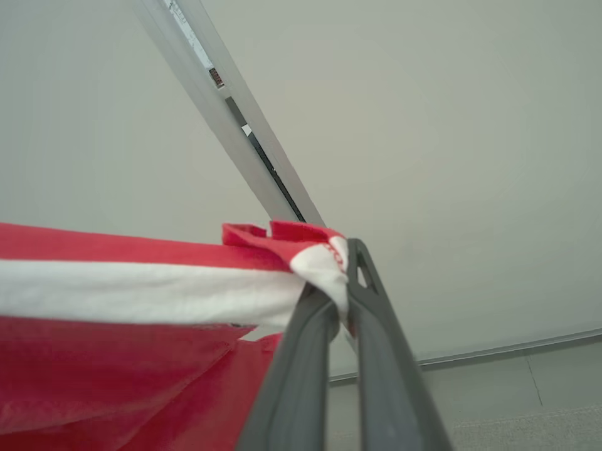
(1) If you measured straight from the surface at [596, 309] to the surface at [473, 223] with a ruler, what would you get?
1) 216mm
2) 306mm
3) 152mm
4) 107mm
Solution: 2
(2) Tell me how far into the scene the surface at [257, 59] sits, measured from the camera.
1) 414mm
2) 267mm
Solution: 1
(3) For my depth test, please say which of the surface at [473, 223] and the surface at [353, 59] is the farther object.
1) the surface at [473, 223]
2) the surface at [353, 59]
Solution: 1
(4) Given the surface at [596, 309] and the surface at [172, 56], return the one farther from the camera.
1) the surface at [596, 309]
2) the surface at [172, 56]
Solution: 1
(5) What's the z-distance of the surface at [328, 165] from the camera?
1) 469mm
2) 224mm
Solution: 1
